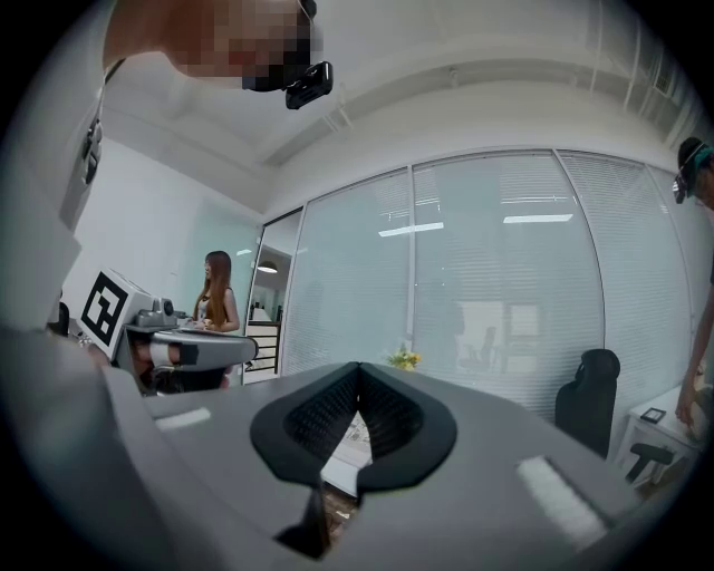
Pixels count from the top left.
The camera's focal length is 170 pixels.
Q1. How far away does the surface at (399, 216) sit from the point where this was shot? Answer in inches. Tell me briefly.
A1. I'd say 42.2 inches.

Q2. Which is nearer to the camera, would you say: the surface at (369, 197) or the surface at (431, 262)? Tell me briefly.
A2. It's the surface at (431, 262).

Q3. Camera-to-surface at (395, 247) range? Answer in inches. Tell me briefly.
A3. Roughly 40.9 inches.

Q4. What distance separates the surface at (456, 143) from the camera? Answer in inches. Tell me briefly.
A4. That's 37.8 inches.

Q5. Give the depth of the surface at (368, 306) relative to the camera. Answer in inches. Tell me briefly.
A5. Depth: 40.9 inches.

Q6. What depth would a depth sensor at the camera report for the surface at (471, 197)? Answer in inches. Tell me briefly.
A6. Maybe 33.3 inches.

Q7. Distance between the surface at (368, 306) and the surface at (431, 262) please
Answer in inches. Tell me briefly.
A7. It's about 17.9 inches.

